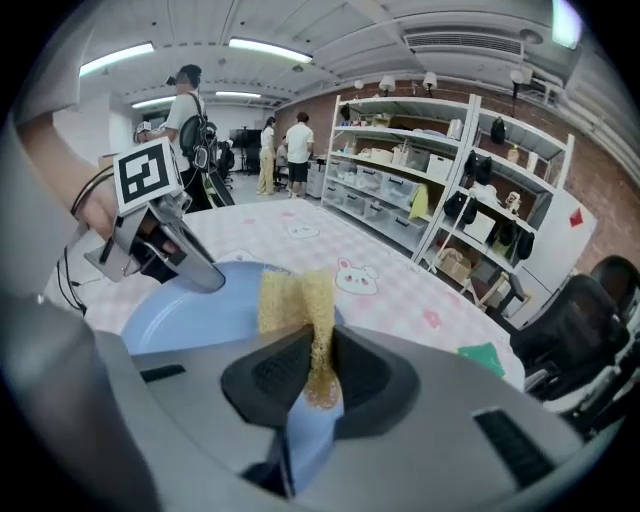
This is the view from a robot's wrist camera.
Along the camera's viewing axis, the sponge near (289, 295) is 12 centimeters out.
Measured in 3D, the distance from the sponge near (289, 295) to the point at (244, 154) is 607 centimeters.
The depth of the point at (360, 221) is 241 centimeters.
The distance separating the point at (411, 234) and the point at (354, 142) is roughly 204 centimeters.
